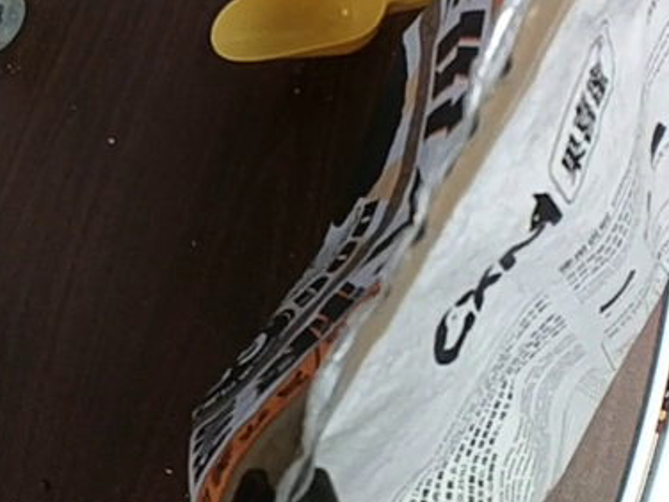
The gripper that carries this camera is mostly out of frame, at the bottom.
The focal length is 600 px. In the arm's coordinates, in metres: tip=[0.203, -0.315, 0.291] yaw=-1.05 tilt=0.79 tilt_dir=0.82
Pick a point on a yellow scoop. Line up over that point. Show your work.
Yellow scoop: at (326, 13)
Where the gripper would land: (282, 496)
Error right in the image ≈ -0.039 m (as if seen from straight overhead; perspective puts the point's pixel right of the landing spot)
Error up in the image ≈ 0.262 m
Image right, in the arm's axes = (cos(yaw), sin(yaw)) = (cos(-1.05), sin(-1.05)) = (0.498, -0.867)
Image up, in the arm's axes = (-sin(yaw), cos(yaw)) = (0.867, 0.498)
Move = error right * image right + error up * image up = -0.039 * (0.498, -0.867) + 0.262 * (0.867, 0.498) = (0.208, 0.164) m
New position = tip + move = (0.203, -0.315) + (0.208, 0.164) = (0.411, -0.151) m
Distance to move = sqrt(0.208^2 + 0.164^2) = 0.265 m
Already lined up (within 0.02 m)? 0.265 >= 0.02, so no
